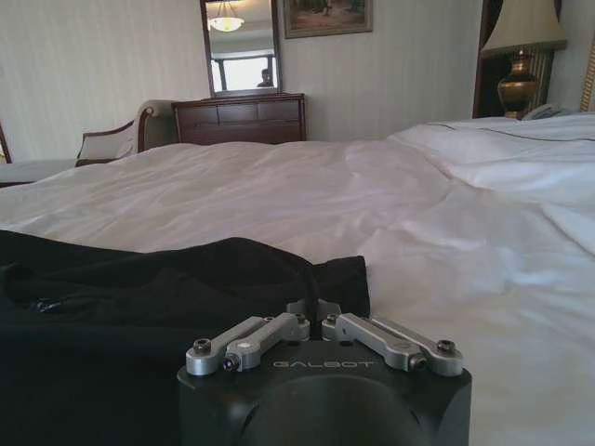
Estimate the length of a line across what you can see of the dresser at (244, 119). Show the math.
Actual size ≈ 114.3 cm
Edge pixels: (175, 123), (305, 117)
Size in the image = √((305 - 175)² + (123 - 117)²) = 130 px
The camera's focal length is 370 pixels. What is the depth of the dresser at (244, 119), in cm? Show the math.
Distance = focal length × actual size / size in the image = 370 × 114.3 / 130 = 325.3 cm
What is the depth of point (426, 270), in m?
0.381
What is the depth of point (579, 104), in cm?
195.7
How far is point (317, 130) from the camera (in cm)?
360.6
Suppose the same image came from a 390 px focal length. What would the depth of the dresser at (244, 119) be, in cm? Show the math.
Distance = focal length × actual size / size in the image = 390 × 114.3 / 130 = 342.9 cm
